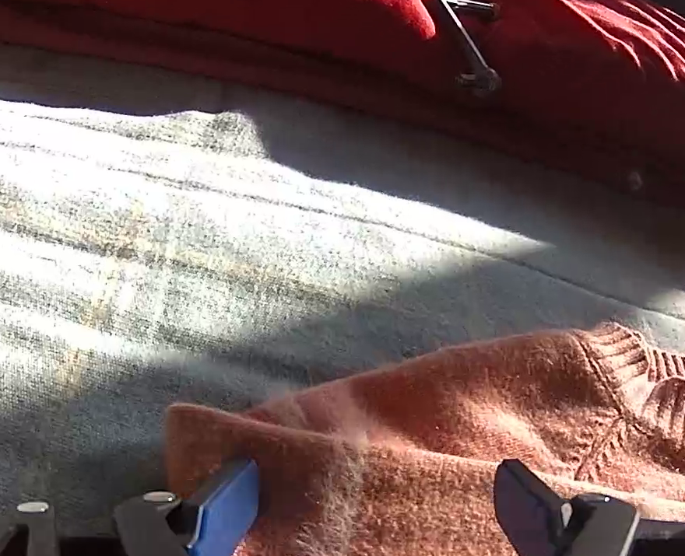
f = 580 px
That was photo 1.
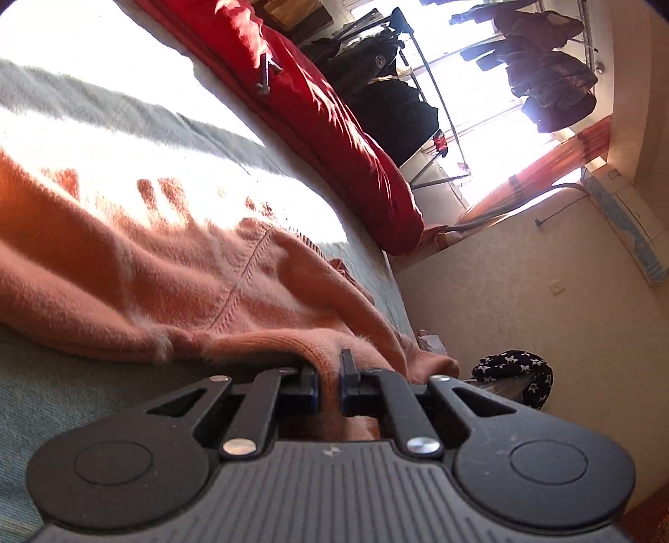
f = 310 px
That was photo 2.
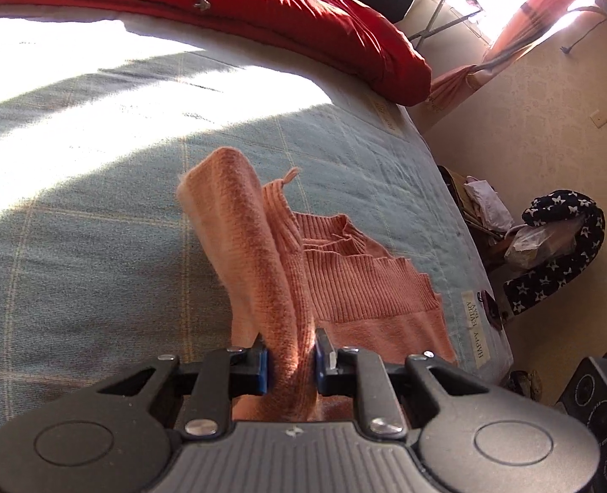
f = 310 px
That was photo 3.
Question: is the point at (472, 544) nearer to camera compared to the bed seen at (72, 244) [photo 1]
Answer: yes

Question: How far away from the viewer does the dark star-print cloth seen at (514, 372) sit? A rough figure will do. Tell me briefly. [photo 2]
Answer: About 1093 millimeters.

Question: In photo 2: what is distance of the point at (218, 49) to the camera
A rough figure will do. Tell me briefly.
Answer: Estimated at 438 millimeters.

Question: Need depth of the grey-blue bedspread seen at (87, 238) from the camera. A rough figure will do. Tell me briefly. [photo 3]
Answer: About 203 millimeters.

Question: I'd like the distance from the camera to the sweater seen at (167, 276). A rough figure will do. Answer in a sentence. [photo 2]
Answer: The camera is 168 millimeters from the sweater seen at (167, 276).

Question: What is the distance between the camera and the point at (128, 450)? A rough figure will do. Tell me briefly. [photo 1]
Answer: Estimated at 167 millimeters.

